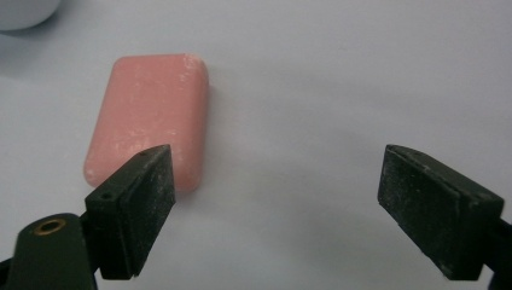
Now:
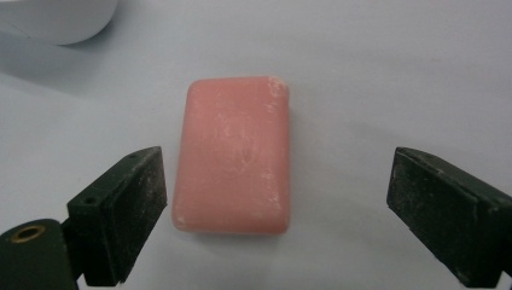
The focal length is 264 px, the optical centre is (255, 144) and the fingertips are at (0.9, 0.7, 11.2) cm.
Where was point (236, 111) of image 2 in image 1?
[152, 81]
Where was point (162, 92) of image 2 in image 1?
[98, 75]
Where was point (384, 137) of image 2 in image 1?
[297, 110]
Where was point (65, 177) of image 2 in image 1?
out of view
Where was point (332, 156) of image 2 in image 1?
[248, 127]
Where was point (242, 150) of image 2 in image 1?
[153, 112]
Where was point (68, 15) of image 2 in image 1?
out of view
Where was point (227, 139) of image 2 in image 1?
[141, 103]
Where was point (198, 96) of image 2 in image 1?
[121, 69]
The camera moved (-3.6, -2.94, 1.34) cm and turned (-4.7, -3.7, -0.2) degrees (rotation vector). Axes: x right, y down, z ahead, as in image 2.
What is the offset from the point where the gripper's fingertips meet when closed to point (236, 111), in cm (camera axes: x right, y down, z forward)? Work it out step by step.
Same point in image 1: (152, 81)
Lens distortion: small
Without the rotation = (152, 81) rotated by (4.7, 3.7, 0.2) degrees = (169, 59)
Parallax in x = 169 − 236 = -67 px
Pixels from centre = 169 − 255 = -86 px
Depth = (focal length × move right − pixels from centre × move ahead) / parallax = (264 × (-3.6) − (-86) × 1.34) / (-67) = (-950.4 − (-115.24)) / (-67) = -835.16 / (-67) = 12.5 cm
Right of the camera = (x − centre x) × depth / focal length = (236 − 255) × 12.5 / 264 = -0.9 cm
Down from the camera = (y − centre y) × depth / focal length = (111 − 144) × 12.5 / 264 = -1.6 cm
Offset = (right, down, depth) − fingertips = (-0.9, -1.6, 12.5) − (0.9, 0.7, 11.2) = (-1.8, -2.3, 1.3) cm
Between the fingers? no
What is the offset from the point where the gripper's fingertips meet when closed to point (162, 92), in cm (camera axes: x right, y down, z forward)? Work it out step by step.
Same point in image 1: (98, 75)
Lens distortion: small
Without the rotation = (98, 75) rotated by (4.7, 3.7, 0.2) degrees = (117, 54)
Parallax in x = 117 − 162 = -45 px
Pixels from centre = 117 − 255 = -138 px
Depth = (focal length × move right − pixels from centre × move ahead) / parallax = (264 × (-3.6) − (-138) × 1.34) / (-45) = (-950.4 − (-184.92)) / (-45) = -765.48 / (-45) = 17.0 cm
Right of the camera = (x − centre x) × depth / focal length = (162 − 255) × 17.0 / 264 = -6.0 cm
Down from the camera = (y − centre y) × depth / focal length = (92 − 144) × 17.0 / 264 = -3.3 cm
Offset = (right, down, depth) − fingertips = (-6.0, -3.3, 17.0) − (0.9, 0.7, 11.2) = (-6.9, -4.0, 5.8) cm
Between the fingers? no
